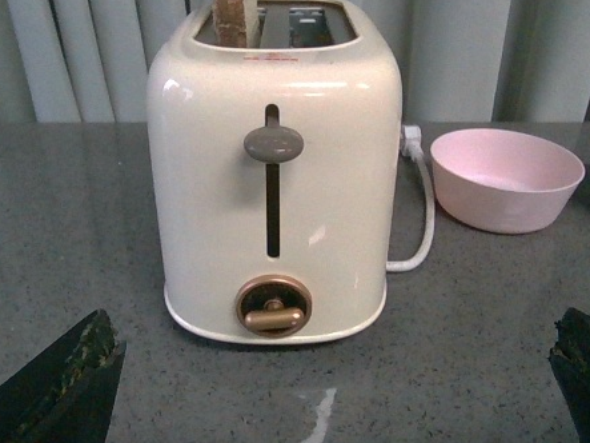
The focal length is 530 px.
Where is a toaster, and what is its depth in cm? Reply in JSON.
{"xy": [275, 136], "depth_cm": 21.0}
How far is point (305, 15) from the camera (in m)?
0.39
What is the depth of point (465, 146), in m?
0.48
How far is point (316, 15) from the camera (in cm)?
38.9
